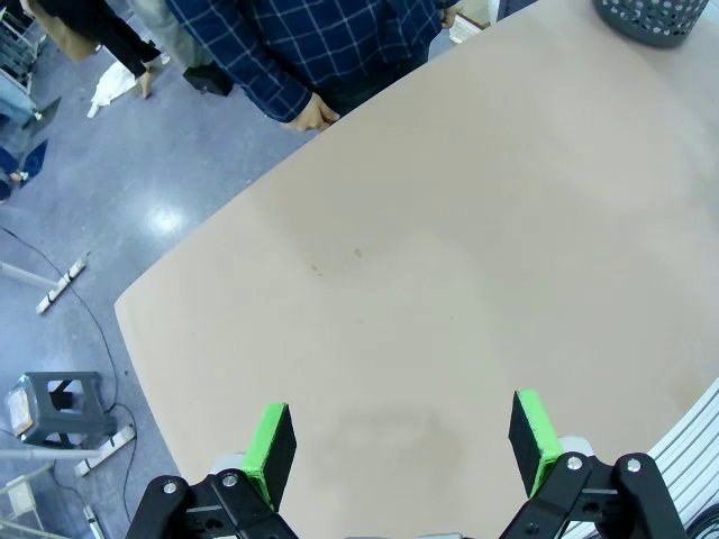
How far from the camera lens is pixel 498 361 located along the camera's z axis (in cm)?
41.4

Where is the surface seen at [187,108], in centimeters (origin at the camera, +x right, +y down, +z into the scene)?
(-88.6, -86.0, 186.7)

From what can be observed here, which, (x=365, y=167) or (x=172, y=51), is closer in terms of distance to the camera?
(x=365, y=167)

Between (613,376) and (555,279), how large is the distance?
13.1cm

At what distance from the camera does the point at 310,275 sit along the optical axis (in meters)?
0.496

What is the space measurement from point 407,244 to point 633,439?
0.353 meters

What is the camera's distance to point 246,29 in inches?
19.39

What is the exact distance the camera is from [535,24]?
1.696 ft

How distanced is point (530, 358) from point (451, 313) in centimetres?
10.3

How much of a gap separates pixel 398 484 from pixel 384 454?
0.038 metres

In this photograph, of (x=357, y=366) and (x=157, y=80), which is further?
(x=157, y=80)

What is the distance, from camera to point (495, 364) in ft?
1.357

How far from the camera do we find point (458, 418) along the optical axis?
40.9cm

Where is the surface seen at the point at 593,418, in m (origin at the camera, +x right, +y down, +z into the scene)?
(0.256, 0.157, 0.368)

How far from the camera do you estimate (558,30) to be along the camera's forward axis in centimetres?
50.3

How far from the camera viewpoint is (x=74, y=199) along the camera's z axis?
6.349 feet

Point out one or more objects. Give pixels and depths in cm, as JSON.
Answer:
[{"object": "basket", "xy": [657, 17], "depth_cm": 39.1}]
